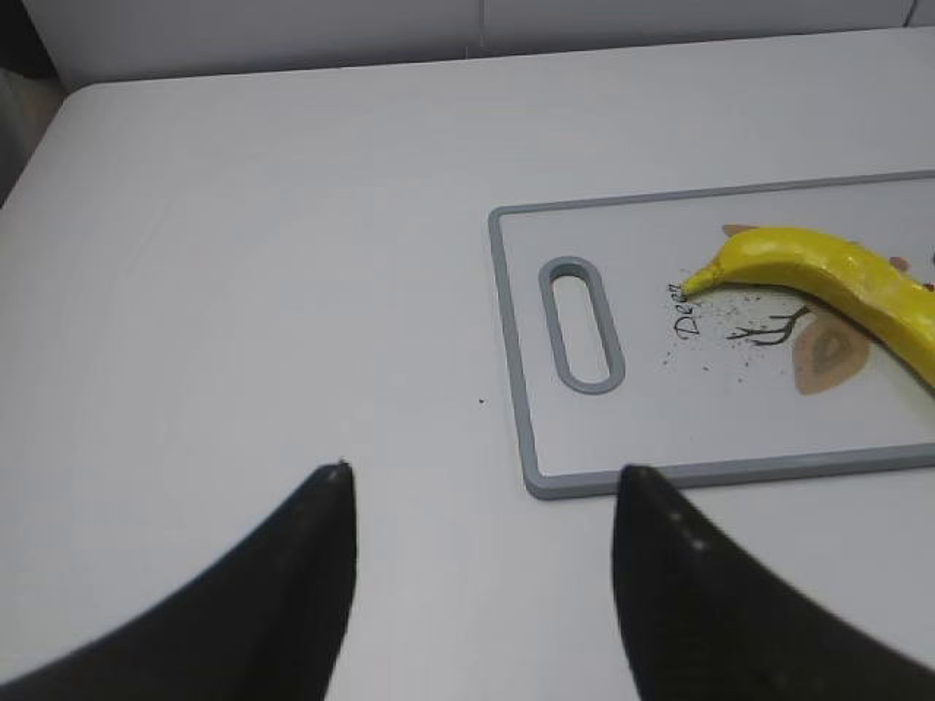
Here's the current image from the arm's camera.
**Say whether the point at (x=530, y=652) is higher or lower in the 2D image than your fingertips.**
In the 2D image, the point at (x=530, y=652) appears lower than the fingertips.

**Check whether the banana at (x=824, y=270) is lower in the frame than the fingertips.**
No.

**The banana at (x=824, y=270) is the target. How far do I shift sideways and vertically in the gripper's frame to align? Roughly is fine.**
It's 20 centimeters to the right and 5 centimeters down in the gripper's frame.

